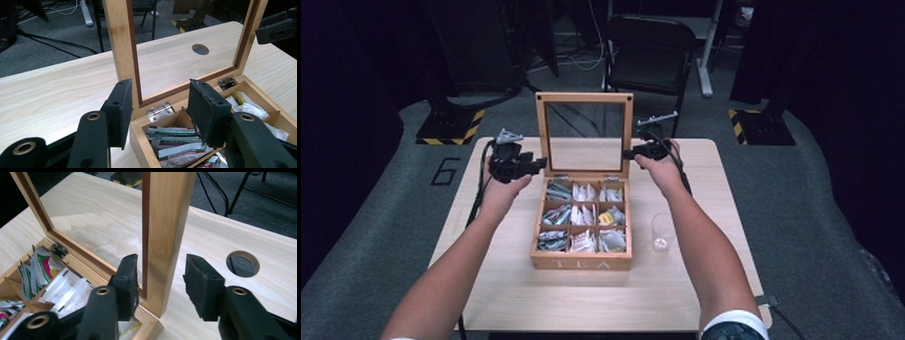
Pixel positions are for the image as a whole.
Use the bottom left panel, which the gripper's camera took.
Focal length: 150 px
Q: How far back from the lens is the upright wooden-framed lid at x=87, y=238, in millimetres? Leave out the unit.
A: 338
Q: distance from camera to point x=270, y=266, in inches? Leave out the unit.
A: 9.5
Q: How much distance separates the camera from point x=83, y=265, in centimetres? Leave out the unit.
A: 20.9
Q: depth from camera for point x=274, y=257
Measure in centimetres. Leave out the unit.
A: 24.7
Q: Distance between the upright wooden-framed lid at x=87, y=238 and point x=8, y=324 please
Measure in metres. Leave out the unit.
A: 0.199
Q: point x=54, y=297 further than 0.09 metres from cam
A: Yes.
